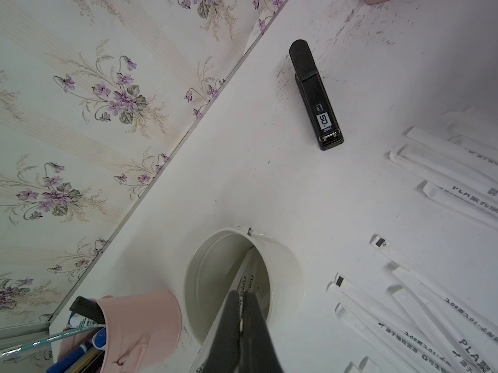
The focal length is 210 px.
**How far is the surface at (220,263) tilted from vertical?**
around 10 deg

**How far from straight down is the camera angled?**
around 33 deg

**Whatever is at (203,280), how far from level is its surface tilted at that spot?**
around 79 deg

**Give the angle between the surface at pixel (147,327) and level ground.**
around 88 deg

